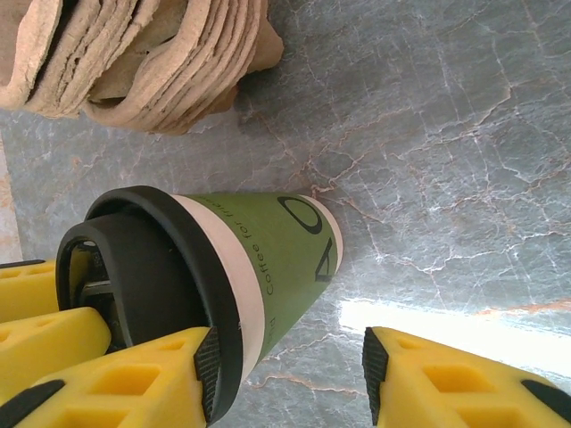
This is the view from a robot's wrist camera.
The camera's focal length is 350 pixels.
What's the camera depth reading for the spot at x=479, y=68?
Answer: 6.0 inches
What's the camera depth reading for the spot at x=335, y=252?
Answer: 7.2 inches
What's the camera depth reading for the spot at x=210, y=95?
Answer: 6.4 inches
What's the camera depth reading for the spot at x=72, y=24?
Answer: 4.2 inches
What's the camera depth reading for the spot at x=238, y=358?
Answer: 4.1 inches
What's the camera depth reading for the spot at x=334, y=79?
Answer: 7.5 inches
